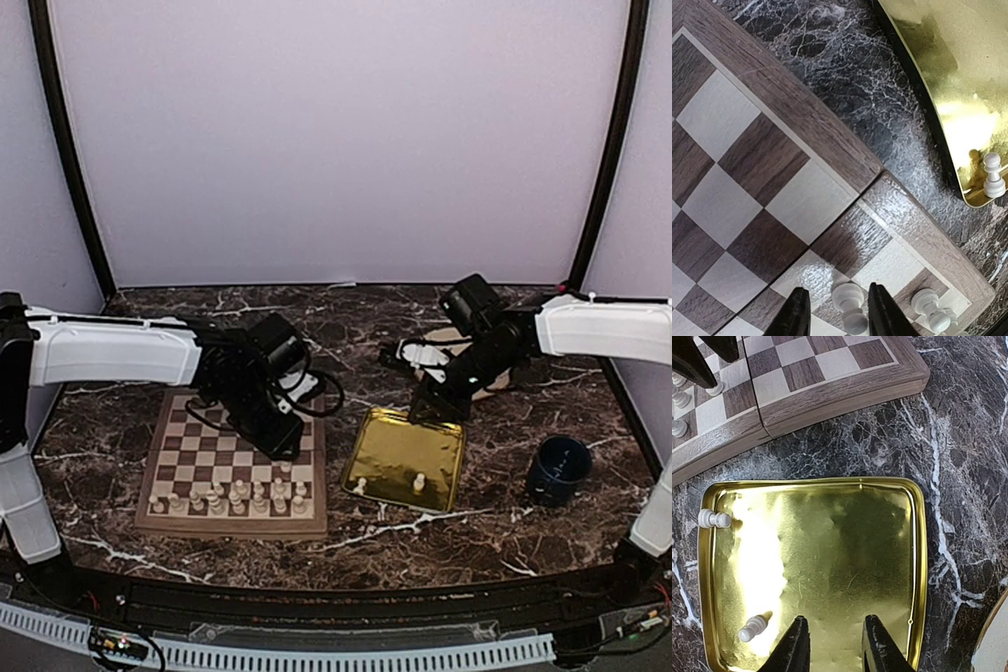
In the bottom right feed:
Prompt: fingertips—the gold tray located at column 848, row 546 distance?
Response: 8.4 cm

